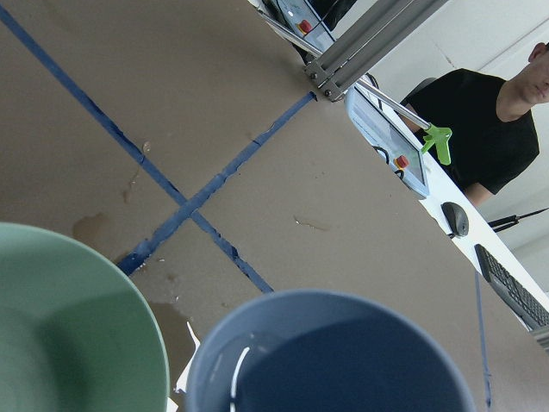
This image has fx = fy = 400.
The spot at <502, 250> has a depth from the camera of 1.283 m.
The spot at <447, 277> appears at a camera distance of 0.570 m.
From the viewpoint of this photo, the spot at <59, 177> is 0.233 m away.
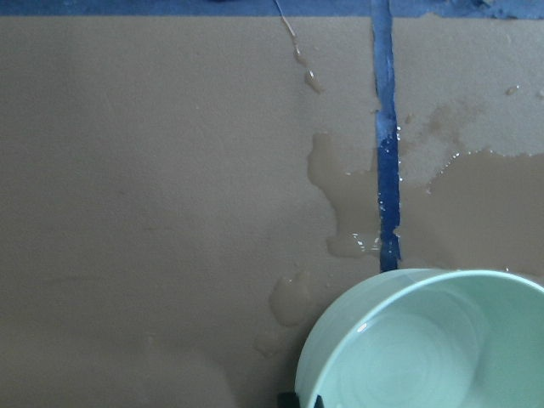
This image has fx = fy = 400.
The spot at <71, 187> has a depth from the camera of 0.163 m.
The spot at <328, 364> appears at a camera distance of 0.145 m.
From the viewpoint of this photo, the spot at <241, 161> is 0.172 m away.
